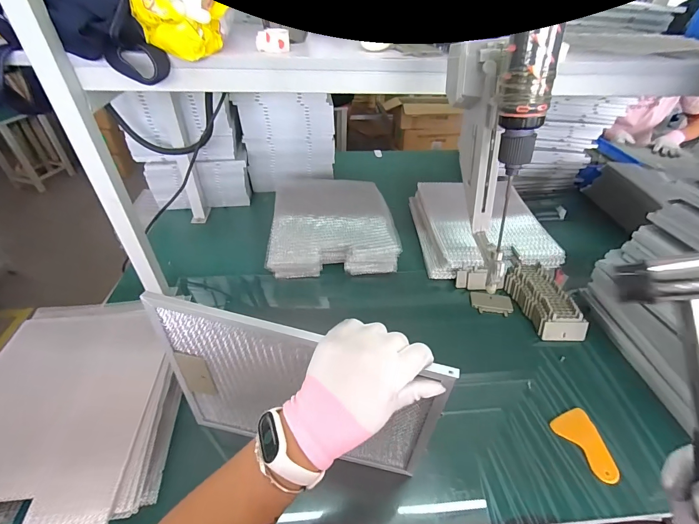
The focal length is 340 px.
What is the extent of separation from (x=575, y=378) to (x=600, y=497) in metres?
0.236

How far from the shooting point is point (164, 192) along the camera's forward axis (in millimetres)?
945

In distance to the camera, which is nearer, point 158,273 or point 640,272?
point 640,272

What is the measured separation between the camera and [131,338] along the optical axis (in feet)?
2.215

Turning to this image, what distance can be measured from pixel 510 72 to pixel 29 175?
2828mm

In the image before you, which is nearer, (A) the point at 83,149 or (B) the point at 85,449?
(A) the point at 83,149

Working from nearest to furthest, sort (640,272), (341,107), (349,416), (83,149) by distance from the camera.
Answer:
(640,272)
(349,416)
(83,149)
(341,107)

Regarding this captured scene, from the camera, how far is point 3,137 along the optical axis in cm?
195.4

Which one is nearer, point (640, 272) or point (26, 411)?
point (640, 272)

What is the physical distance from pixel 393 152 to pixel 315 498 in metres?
1.102

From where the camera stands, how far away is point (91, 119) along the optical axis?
18.99 inches

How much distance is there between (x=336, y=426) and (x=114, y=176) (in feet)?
1.701

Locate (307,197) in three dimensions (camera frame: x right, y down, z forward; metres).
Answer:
(-0.109, -0.168, 0.885)

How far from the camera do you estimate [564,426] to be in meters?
0.545

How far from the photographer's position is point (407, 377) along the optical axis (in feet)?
0.953

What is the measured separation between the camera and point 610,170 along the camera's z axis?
1.009m

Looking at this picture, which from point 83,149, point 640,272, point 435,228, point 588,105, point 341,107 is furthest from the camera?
point 341,107

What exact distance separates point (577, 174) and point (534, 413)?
750 millimetres

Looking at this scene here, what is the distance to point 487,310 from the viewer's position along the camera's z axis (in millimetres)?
730

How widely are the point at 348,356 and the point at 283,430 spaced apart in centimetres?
8.3

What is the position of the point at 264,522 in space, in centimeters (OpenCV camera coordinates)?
(-7.2, 22.1, 29.0)

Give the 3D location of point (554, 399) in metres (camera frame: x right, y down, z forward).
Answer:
(0.485, 0.326, 0.807)

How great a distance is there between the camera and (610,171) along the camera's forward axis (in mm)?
1010
